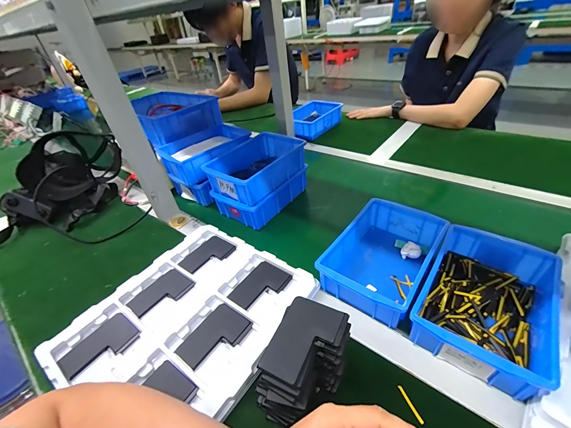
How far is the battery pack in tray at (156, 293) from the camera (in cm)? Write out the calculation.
Opposite edges: (135, 314), (185, 276)
Actual size ≈ 10.5 cm
Apparent size = sqrt((185 - 135)^2 + (314 - 276)^2) = 63 px
Focal length ≈ 270 px
Distance = focal length * actual size / apparent size = 270 * 10.5 / 63 = 45.0 cm
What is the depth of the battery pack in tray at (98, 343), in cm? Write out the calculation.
Opposite edges: (63, 375), (130, 321)
Actual size ≈ 12.1 cm
Apparent size = sqrt((130 - 63)^2 + (375 - 321)^2) = 86 px
Distance = focal length * actual size / apparent size = 270 * 12.1 / 86 = 38.0 cm
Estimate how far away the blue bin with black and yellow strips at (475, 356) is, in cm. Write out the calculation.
Opposite edges: (488, 232), (488, 384)
Actual size ≈ 20.2 cm
Apparent size = 384 - 232 = 152 px
Distance = focal length * actual size / apparent size = 270 * 20.2 / 152 = 35.9 cm
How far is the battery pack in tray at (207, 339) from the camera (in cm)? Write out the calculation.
Opposite edges: (239, 312), (187, 365)
Actual size ≈ 10.3 cm
Apparent size = sqrt((239 - 187)^2 + (365 - 312)^2) = 74 px
Distance = focal length * actual size / apparent size = 270 * 10.3 / 74 = 37.6 cm
